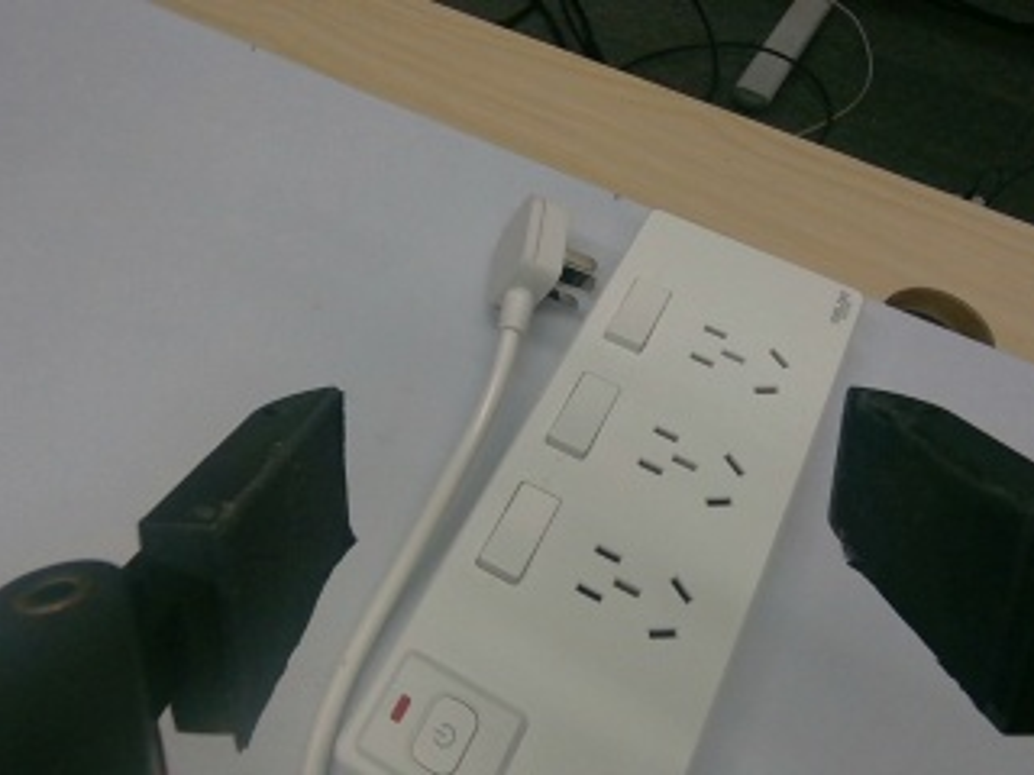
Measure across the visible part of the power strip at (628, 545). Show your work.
Real size ≈ 8.4 cm
Endpoints: (488, 486), (750, 596)
Size in the image = √((750 - 488)² + (596 - 486)²) = 284 px
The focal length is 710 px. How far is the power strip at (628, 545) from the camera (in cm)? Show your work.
Distance from the camera = focal length · real size / size in the image = 710 · 8.4 / 284 = 21.0 cm
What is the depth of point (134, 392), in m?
0.258
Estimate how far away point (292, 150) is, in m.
0.316
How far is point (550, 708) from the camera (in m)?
0.189
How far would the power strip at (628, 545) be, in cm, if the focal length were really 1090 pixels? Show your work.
Distance from the camera = focal length · real size / size in the image = 1090 · 8.4 / 284 = 32.2 cm
